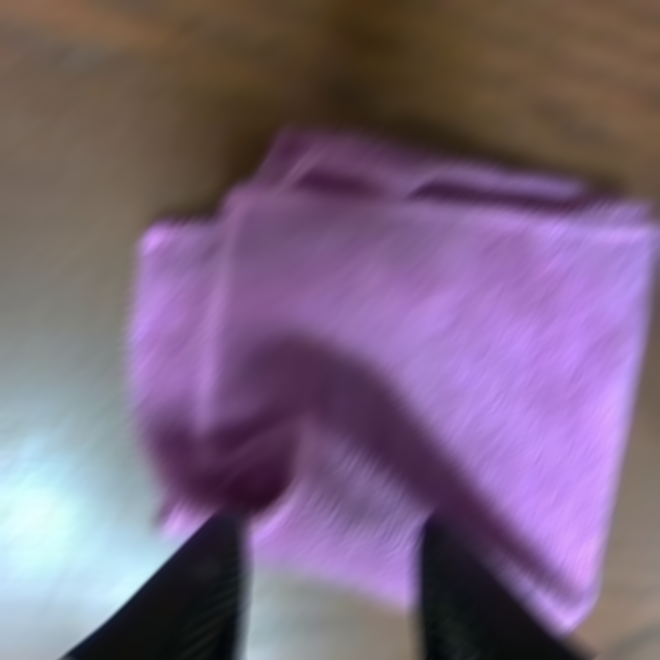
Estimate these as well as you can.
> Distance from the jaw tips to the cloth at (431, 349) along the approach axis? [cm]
10.2cm in the pointing direction.
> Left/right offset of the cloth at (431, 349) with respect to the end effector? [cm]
Best guess: 3.5cm to the right.
